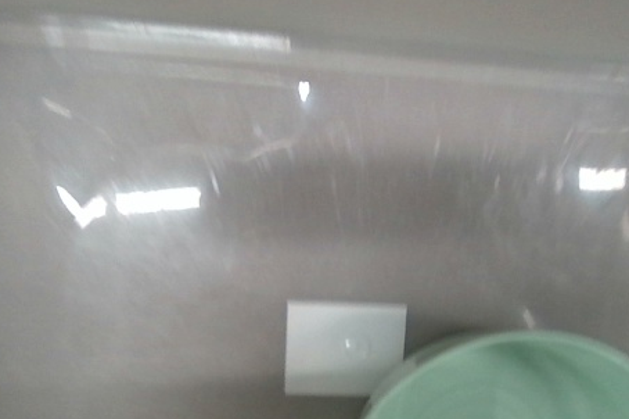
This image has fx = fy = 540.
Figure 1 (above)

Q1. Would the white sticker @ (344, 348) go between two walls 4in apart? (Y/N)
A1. Y.

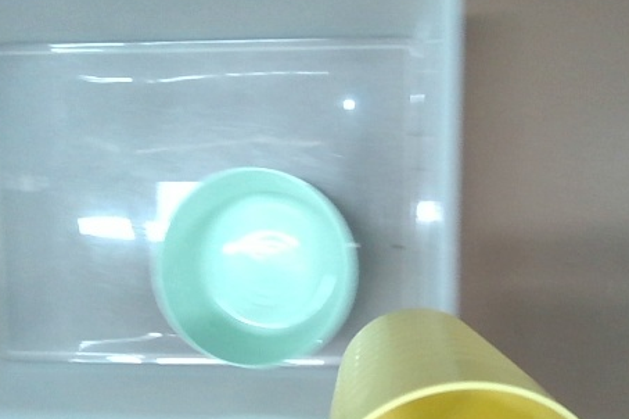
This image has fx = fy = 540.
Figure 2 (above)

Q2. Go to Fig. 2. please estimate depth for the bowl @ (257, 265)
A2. It's about 14.4in away.

